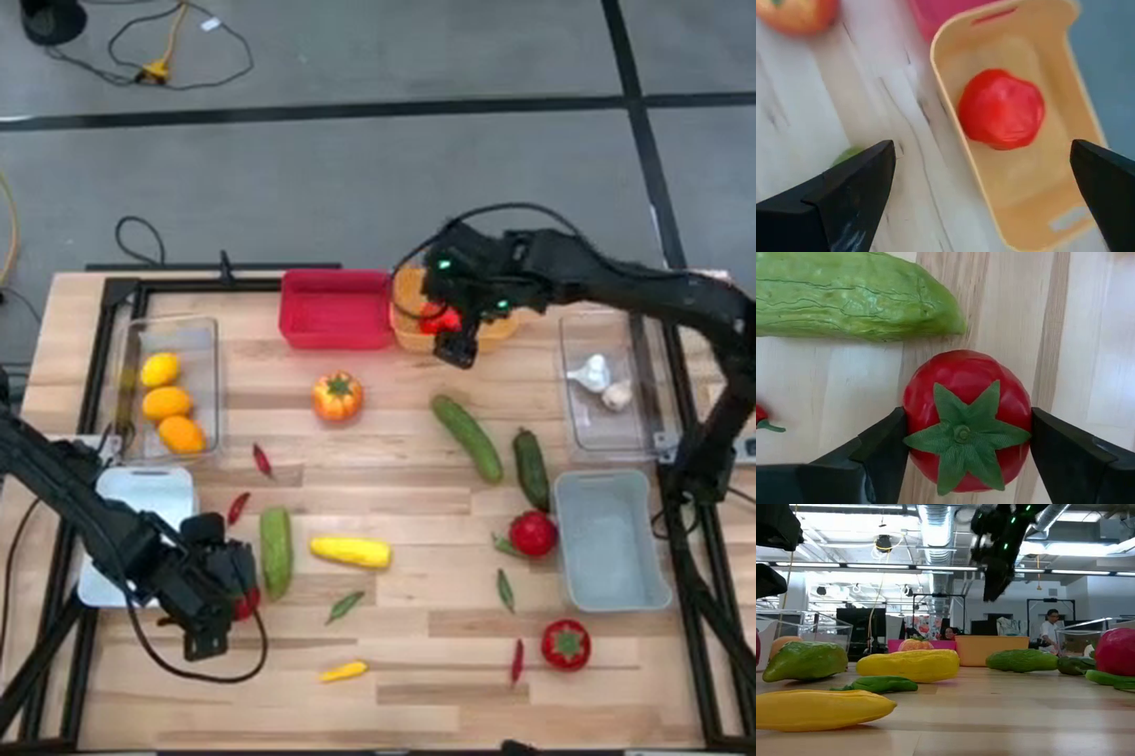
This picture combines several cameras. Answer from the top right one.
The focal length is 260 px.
[INFO] the orange-yellow bin at (1052, 195) forward offset from the gripper tips along the gripper's axis: 136 mm
[INFO] shift to point the jaws at the orange-yellow bin at (1052, 195): Right 90 mm, down 132 mm
